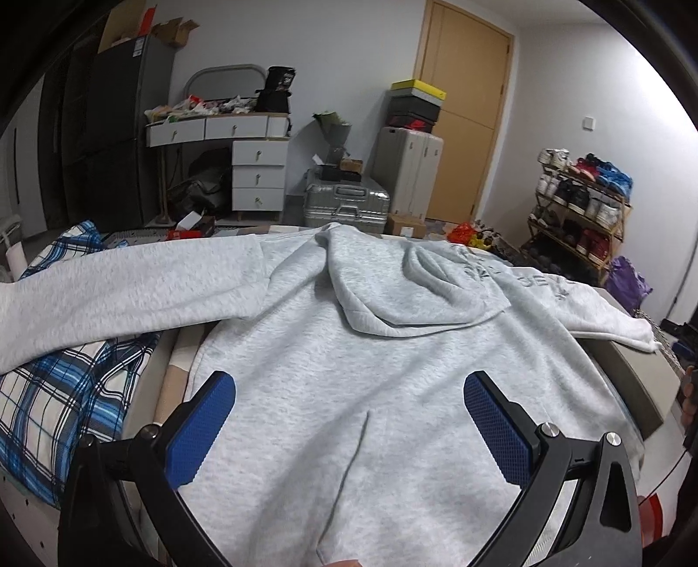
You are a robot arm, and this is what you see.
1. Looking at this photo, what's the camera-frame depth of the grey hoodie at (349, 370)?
Around 22.0 centimeters.
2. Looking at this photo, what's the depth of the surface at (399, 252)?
Around 38.3 centimeters.
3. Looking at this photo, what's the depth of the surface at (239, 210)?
Around 121.6 centimeters.
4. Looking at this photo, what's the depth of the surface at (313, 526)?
Around 10.1 centimeters.
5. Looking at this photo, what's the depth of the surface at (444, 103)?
Around 122.3 centimeters.
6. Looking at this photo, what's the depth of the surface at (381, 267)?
Around 34.0 centimeters.
